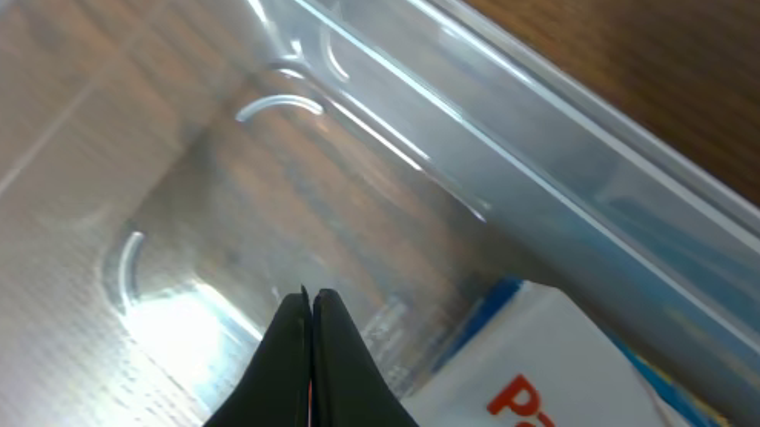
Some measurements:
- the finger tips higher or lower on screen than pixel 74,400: Higher
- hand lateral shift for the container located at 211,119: Left: 0.038m
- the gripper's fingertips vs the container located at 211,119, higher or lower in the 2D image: Lower
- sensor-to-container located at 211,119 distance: 0.187m
